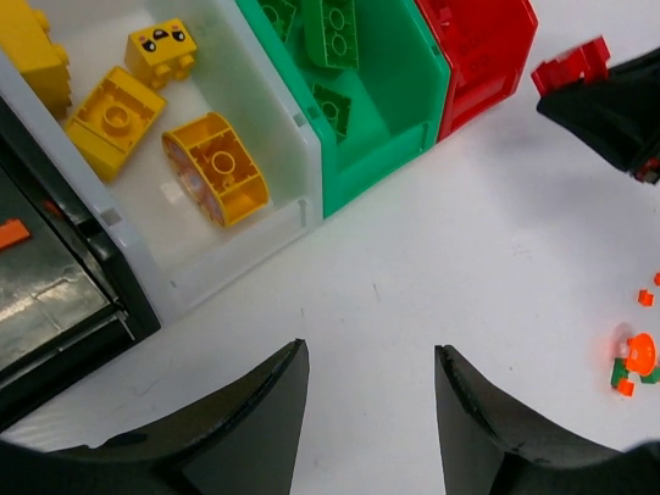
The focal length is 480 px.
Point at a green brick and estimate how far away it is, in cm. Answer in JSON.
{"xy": [330, 18], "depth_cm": 31.6}
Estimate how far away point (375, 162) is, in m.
0.334
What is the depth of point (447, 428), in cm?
11.8
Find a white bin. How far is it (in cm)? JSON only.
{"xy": [183, 246], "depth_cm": 29.7}
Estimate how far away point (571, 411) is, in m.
0.492
